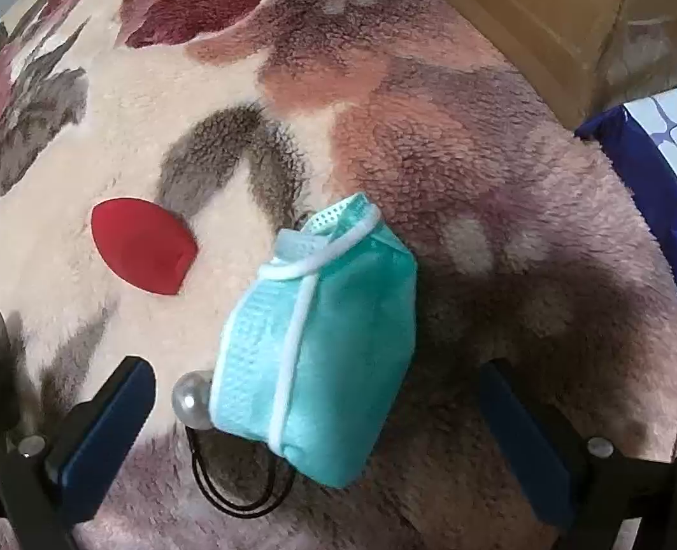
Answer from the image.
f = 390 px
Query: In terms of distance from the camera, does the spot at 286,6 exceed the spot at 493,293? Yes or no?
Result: Yes.
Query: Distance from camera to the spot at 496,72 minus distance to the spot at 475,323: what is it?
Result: 3.1cm.
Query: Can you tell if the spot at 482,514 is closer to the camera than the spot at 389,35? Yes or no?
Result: Yes.
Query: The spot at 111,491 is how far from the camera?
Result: 15.6cm.
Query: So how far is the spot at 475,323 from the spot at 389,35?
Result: 14.3cm.
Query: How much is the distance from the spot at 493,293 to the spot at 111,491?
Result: 20.0cm.
